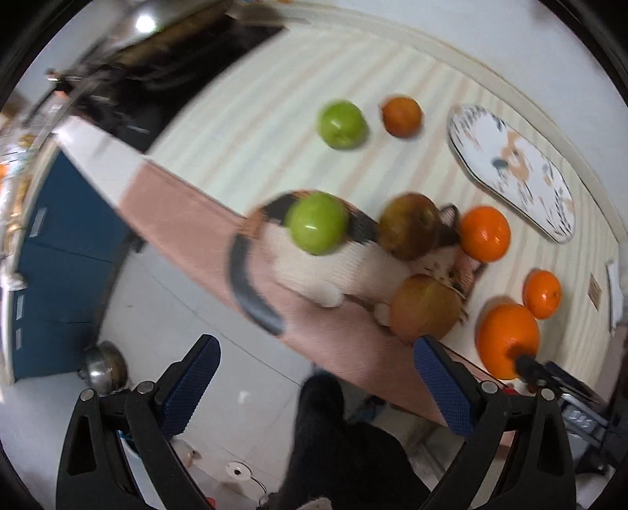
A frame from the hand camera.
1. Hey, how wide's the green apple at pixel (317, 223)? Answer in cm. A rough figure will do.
I'd put it at 5 centimeters.
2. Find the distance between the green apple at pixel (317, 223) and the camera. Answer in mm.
172 millimeters, roughly.
